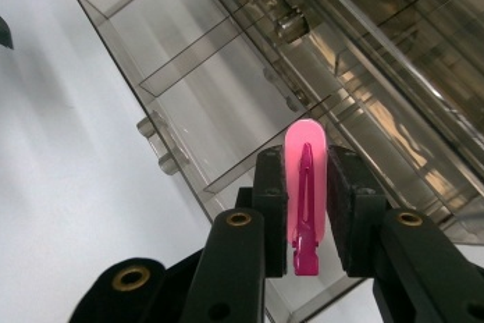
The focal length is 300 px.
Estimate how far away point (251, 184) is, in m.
0.193
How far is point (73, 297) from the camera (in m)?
0.187
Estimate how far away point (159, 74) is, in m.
0.172
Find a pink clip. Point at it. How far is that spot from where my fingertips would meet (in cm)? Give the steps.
Where the fingertips would meet: at (305, 173), depth ≈ 11.2 cm
Pink clip: at (305, 146), depth ≈ 9.8 cm
Forward = object depth - fingertip depth = 9.8 - 11.2 = -1.4 cm
Right of the fingertips ≈ -0.1 cm
Down from the fingertips ≈ -0.9 cm
Straight-line distance = √(forward² + right² + down²) = √((-1.4)² + (-0.1)² + (-0.9)²) = 1.7 cm
